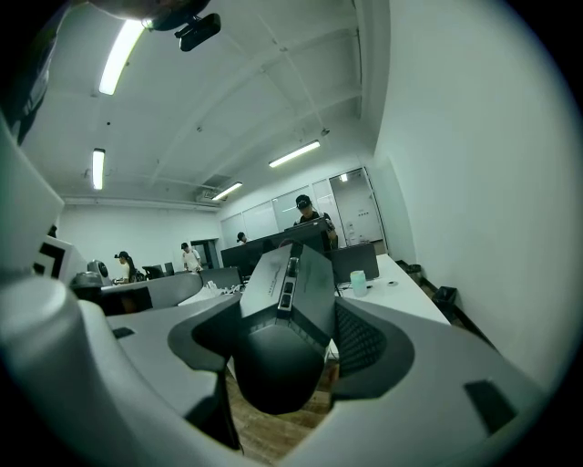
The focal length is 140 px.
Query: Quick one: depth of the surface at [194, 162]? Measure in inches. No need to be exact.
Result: 115 in
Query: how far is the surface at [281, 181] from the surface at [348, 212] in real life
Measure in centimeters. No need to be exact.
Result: 195 cm
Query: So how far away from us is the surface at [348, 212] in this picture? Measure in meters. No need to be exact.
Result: 3.24 m
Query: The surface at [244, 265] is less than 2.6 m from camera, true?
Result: yes
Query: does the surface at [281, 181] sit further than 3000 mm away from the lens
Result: yes
